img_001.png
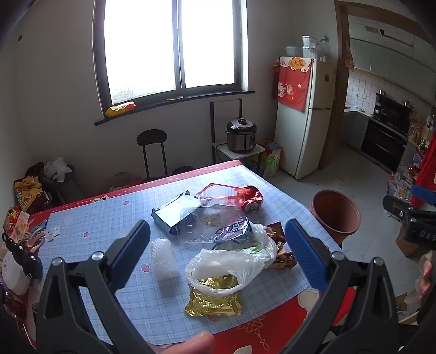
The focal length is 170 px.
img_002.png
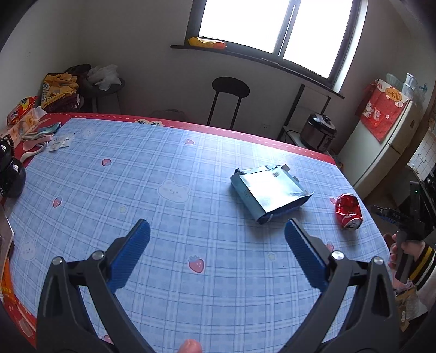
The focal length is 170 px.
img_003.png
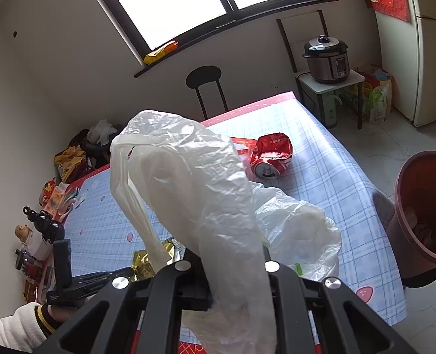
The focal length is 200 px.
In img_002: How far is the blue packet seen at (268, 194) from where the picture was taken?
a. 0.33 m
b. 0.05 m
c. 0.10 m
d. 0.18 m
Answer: a. 0.33 m
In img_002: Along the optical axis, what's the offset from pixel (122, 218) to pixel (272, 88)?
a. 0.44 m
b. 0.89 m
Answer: b. 0.89 m
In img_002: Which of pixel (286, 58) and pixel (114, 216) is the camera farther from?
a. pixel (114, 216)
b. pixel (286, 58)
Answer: b. pixel (286, 58)
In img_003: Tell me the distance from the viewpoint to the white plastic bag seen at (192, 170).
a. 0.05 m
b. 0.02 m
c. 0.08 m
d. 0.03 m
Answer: c. 0.08 m
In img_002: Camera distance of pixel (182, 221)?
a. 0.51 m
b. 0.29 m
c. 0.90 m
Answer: b. 0.29 m
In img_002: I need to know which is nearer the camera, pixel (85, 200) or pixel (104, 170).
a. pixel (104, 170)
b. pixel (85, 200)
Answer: b. pixel (85, 200)
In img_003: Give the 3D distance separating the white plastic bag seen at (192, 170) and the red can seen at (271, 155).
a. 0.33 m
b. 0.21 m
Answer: a. 0.33 m
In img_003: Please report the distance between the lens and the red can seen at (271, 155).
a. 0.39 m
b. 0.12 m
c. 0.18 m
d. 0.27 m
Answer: a. 0.39 m
